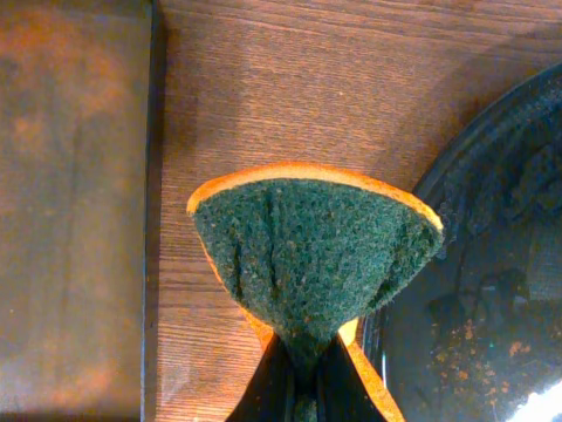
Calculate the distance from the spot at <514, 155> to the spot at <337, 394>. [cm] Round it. Straight line: 21 centimetres.
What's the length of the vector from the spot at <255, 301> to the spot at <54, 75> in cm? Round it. The distance is about 20 centimetres.
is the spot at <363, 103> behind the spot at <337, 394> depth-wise Yes.
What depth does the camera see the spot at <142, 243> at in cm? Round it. Maybe 22 centimetres.
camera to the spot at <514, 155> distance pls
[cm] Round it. About 21 centimetres.
